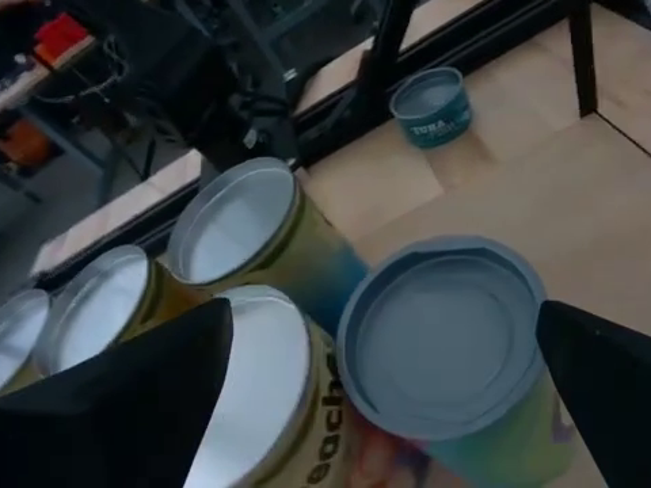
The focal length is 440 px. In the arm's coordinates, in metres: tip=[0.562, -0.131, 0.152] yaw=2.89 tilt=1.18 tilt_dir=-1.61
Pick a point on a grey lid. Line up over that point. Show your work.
Grey lid: pixel (442, 326)
Where the gripper would land: (430, 366)
Offset right in the image ≈ 0.005 m
Offset up in the image ≈ 0.012 m
Image right, in the arm's axes = (cos(yaw), sin(yaw)) = (cos(2.89), sin(2.89)) = (-0.969, 0.249)
Image up, in the arm's axes = (-sin(yaw), cos(yaw)) = (-0.249, -0.969)
Move = offset right × image right + offset up × image up = 0.005 × (-0.969, 0.249) + 0.012 × (-0.249, -0.969) = (-0.008, -0.010) m
New position = tip + move = (0.562, -0.131) + (-0.008, -0.010) = (0.554, -0.141) m
Length of the move = √((-0.008)² + (-0.010)²) = 0.013 m
Already lined up (within 0.02 m)? 0.013 < 0.02, so yes
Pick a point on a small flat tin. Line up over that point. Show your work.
Small flat tin: pixel (434, 106)
Where the gripper would land: (430, 366)
Offset right in the image ≈ 0.009 m
Offset up in the image ≈ 0.276 m
Image right, in the arm's axes = (cos(yaw), sin(yaw)) = (cos(2.89), sin(2.89)) = (-0.969, 0.249)
Image up, in the arm's axes = (-sin(yaw), cos(yaw)) = (-0.249, -0.969)
Move = offset right × image right + offset up × image up = 0.009 × (-0.969, 0.249) + 0.276 × (-0.249, -0.969) = (-0.077, -0.265) m
New position = tip + move = (0.562, -0.131) + (-0.077, -0.265) = (0.485, -0.396) m
Length of the move = √((-0.077)² + (-0.265)²) = 0.276 m
Already lined up (within 0.02 m)? 0.276 ≥ 0.02, so no
